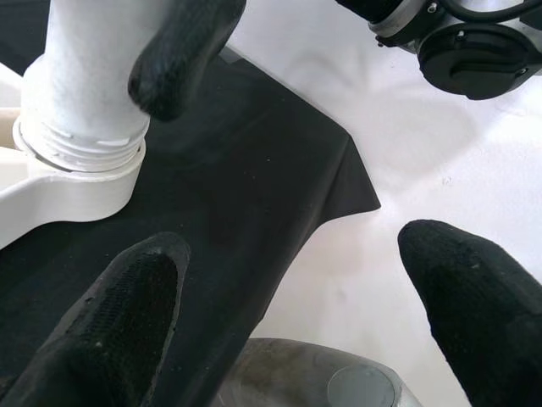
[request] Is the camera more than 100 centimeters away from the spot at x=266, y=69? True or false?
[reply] false
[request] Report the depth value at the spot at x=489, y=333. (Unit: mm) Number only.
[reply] 66
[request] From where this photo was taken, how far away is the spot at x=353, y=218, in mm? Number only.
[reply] 534
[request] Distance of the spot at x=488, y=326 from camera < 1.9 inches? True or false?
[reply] false
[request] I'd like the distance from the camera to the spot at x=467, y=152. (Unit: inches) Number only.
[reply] 17.1
